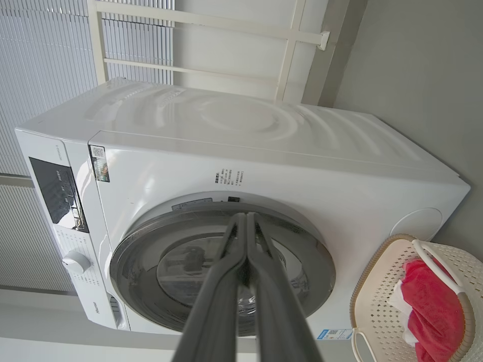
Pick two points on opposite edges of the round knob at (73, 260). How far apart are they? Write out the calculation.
True span: about 5.6 cm
Edges: (67, 254), (84, 271)
Span in the image = sqrt((84 - 67)^2 + (271 - 254)^2) = 24 px
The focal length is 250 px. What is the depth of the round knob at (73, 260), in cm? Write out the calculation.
Distance = focal length * true span / span in the image = 250 * 5.6 / 24 = 58.3 cm
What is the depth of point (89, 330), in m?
1.848
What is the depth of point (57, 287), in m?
2.026
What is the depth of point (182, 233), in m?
0.451
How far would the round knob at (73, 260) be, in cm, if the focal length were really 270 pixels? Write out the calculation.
Distance = focal length * true span / span in the image = 270 * 5.6 / 24 = 63.0 cm
